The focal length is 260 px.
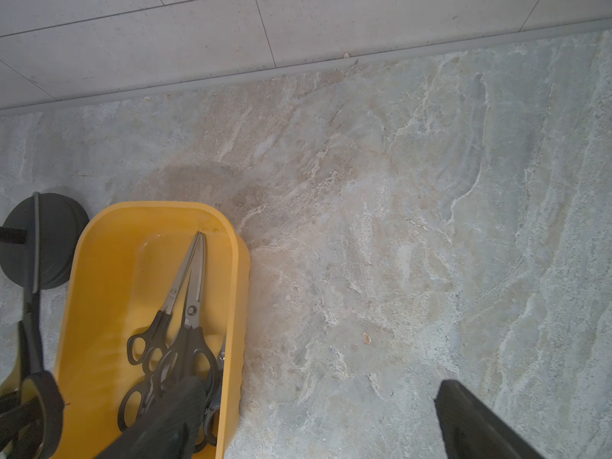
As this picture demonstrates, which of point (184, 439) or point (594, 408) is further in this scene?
point (594, 408)

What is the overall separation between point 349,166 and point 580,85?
27.0cm

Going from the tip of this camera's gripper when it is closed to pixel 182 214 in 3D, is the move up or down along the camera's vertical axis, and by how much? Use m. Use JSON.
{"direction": "up", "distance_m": 0.069}

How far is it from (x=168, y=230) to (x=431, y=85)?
35.6cm

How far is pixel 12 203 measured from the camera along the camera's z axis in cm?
37.7

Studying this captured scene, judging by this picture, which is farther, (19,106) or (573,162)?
(19,106)

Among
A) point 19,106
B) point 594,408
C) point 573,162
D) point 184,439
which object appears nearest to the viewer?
point 184,439

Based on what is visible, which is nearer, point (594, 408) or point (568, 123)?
point (594, 408)

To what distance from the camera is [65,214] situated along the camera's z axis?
0.338 meters

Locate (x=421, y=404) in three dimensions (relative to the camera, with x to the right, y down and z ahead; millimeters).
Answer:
(117, 165, 245)

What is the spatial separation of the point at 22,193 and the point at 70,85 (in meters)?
0.155

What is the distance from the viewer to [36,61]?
0.362 m

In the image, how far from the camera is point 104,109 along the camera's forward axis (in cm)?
38.3

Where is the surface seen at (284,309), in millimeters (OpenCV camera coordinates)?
(-23, 85, 287)

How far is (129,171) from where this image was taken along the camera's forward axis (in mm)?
356

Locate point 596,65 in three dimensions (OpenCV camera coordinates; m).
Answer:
(0.328, -0.172, 0.284)

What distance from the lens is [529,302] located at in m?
0.247

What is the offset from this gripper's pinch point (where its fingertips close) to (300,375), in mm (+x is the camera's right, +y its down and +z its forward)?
(-11, 91, 178)

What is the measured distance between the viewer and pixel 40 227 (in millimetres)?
336

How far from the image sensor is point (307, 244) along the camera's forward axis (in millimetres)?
297

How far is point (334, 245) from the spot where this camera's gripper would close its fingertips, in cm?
20.5

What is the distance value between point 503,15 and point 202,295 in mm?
472

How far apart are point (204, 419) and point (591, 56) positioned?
0.571 m

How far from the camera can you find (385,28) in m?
0.326

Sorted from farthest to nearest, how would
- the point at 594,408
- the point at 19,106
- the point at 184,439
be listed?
the point at 19,106, the point at 594,408, the point at 184,439

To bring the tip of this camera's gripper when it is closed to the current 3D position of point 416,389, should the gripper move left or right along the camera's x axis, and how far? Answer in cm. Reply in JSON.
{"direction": "right", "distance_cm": 10.8}

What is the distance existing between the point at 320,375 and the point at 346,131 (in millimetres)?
263
